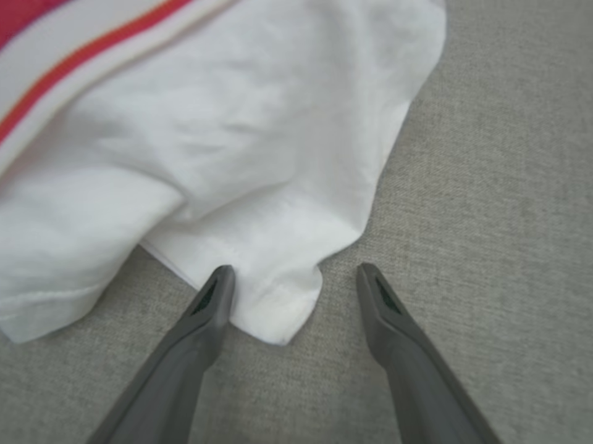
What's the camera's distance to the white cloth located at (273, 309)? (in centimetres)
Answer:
Around 9.5 cm.
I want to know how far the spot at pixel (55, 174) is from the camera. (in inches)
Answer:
Around 3.1 in.
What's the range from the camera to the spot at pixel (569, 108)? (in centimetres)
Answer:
Around 14.2 cm.
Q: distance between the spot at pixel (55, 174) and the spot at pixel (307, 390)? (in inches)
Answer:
Around 3.6 in.
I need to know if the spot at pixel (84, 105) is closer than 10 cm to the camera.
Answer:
Yes.
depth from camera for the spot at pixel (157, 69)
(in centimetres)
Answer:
Around 7.4 cm.
